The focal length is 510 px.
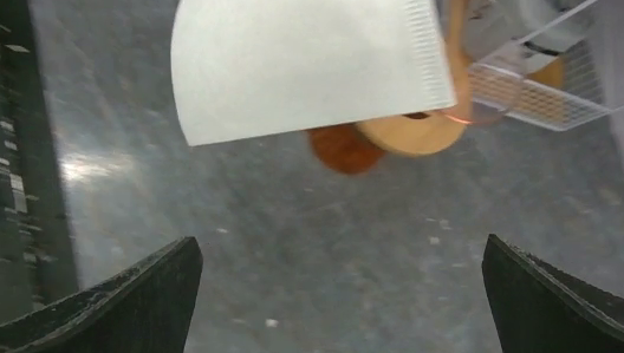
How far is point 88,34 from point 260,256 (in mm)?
261

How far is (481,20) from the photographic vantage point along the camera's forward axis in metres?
0.58

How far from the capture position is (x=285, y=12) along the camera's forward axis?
18.5 centimetres

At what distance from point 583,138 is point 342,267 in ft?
1.34

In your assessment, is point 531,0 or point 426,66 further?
point 531,0

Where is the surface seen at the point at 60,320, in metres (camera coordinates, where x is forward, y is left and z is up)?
(0.090, 0.043, -0.025)

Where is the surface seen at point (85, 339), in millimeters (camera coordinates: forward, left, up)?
(87, 37, -27)

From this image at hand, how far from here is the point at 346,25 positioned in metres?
0.18

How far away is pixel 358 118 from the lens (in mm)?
190

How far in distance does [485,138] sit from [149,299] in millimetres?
570

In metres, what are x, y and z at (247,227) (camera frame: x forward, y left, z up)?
(0.496, 0.061, -0.049)

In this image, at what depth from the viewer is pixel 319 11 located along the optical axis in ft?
0.59

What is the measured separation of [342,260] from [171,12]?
302mm

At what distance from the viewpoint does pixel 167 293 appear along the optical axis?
125 mm

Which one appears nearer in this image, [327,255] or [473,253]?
[327,255]

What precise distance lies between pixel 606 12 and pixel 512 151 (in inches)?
10.53

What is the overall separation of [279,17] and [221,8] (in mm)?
25

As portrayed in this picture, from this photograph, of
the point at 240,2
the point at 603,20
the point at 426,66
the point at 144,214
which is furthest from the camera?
the point at 603,20

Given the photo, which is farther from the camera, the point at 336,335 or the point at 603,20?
the point at 603,20

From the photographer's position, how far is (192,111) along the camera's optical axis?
22.1cm

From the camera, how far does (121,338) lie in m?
0.10

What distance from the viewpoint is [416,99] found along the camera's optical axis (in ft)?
0.58

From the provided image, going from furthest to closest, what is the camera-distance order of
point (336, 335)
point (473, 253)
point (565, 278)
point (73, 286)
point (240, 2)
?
point (473, 253) > point (336, 335) > point (73, 286) > point (240, 2) > point (565, 278)
